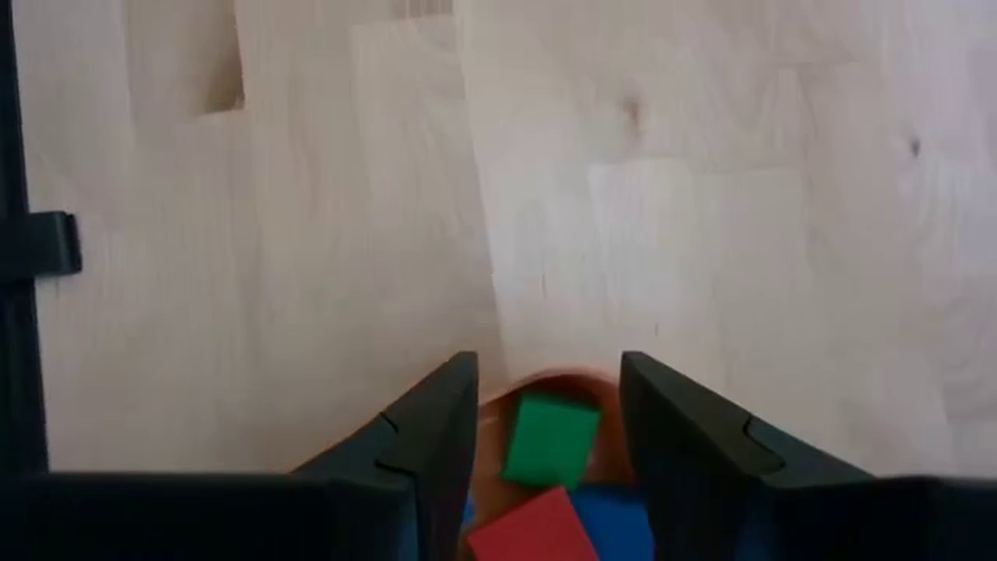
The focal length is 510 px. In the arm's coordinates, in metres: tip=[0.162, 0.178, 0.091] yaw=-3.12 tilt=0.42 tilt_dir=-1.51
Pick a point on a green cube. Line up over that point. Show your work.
Green cube: at (550, 440)
Spot straight below the gripper: (531, 341)
Offset right in the picture ≈ 0.006 m
Offset up in the picture ≈ -0.035 m
Picture right, in the arm's axes = (cos(yaw), sin(yaw)) = (cos(-3.12), sin(-3.12)) = (-1.000, -0.022)
Picture up, in the arm's axes = (-sin(yaw), cos(yaw)) = (0.022, -1.000)
Move = offset right * picture right + offset up * picture up = 0.006 * (-1.000, -0.022) + (-0.035) * (0.022, -1.000) = (-0.007, 0.035) m
New position = tip + move = (0.162, 0.178) + (-0.007, 0.035) = (0.155, 0.213) m
Length of the move = sqrt((-0.007)^2 + 0.035^2) = 0.036 m
Already lined up (within 0.02 m)? 0.036 >= 0.02, so no
